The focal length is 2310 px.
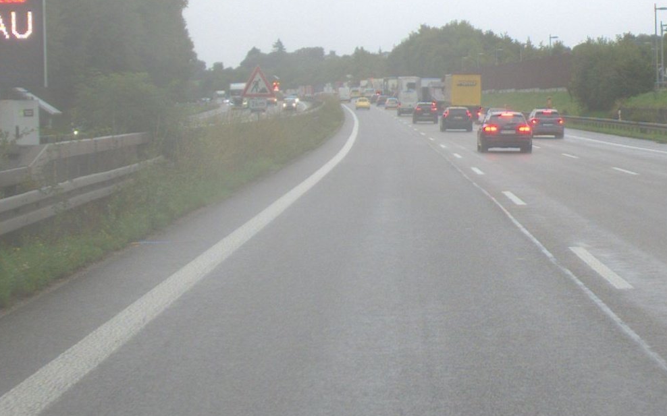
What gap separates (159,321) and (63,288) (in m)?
2.64

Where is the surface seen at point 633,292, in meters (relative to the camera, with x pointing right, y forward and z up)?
(2.57, 19.76, -0.72)

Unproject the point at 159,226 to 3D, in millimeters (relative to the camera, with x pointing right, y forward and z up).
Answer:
(-2034, 27195, -207)

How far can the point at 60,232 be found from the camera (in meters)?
22.6

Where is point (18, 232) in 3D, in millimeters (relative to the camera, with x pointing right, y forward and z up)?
(-2732, 20208, -211)

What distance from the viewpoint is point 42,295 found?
61.5 ft

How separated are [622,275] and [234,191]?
18762 millimetres

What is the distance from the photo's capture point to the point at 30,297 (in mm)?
17950

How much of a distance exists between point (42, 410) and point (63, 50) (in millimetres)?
17041

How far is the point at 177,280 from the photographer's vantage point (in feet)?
69.7

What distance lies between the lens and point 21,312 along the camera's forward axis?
17688 mm

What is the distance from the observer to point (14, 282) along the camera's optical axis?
58.5ft

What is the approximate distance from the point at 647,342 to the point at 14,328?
458cm

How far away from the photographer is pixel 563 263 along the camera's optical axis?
77.6ft

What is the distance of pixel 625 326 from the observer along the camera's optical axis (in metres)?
16.8

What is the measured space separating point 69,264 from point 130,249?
139 inches

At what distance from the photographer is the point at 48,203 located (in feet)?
70.8
